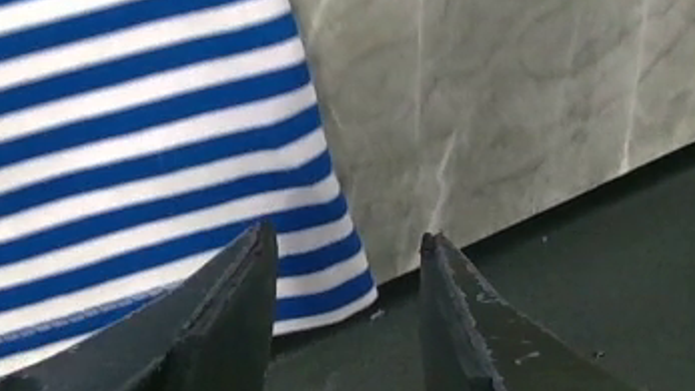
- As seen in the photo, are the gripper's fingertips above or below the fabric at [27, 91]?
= below
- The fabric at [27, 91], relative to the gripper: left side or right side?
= left
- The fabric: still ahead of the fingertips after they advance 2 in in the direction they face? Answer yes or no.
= no
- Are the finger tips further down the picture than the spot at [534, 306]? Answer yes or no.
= no
